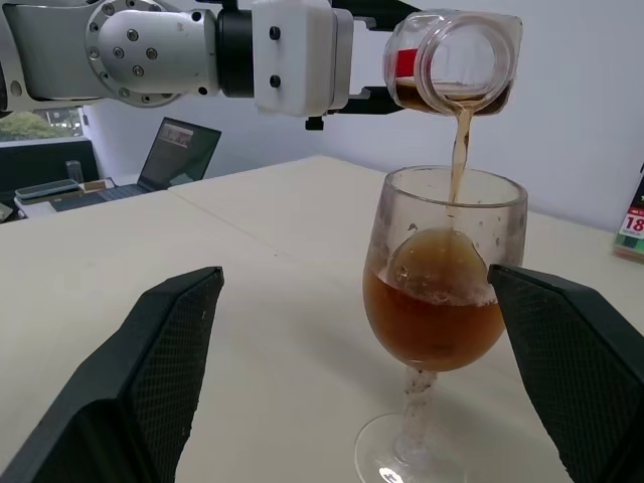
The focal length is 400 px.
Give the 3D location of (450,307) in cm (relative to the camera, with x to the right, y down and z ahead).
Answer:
(5.7, 2.8, 16.9)

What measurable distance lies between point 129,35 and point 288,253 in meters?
0.31

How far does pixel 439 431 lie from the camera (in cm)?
25.6

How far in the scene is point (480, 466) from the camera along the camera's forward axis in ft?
0.77

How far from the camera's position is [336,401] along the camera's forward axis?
277mm

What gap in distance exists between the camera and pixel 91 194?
995 mm

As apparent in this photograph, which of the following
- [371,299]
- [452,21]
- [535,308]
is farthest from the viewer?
[371,299]

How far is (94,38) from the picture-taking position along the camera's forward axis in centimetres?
21.4

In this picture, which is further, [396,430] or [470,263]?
[396,430]

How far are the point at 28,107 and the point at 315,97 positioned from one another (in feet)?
0.55

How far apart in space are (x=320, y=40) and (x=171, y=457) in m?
0.18

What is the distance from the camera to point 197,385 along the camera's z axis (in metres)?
0.08

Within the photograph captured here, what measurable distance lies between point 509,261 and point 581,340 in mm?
108

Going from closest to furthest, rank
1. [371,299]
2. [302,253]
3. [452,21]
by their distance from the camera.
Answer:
[452,21]
[371,299]
[302,253]

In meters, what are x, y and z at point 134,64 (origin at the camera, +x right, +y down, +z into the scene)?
(-0.101, -0.098, 0.219)

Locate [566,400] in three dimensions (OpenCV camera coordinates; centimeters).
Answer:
(4.6, 2.9, 7.2)

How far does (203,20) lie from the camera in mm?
214

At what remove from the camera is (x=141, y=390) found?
60 millimetres

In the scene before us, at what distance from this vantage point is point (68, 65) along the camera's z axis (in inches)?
8.66

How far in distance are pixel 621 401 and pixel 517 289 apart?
0.110 feet

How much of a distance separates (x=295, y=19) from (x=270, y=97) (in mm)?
39

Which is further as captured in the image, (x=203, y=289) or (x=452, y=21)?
(x=452, y=21)

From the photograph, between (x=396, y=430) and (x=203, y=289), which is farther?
(x=396, y=430)
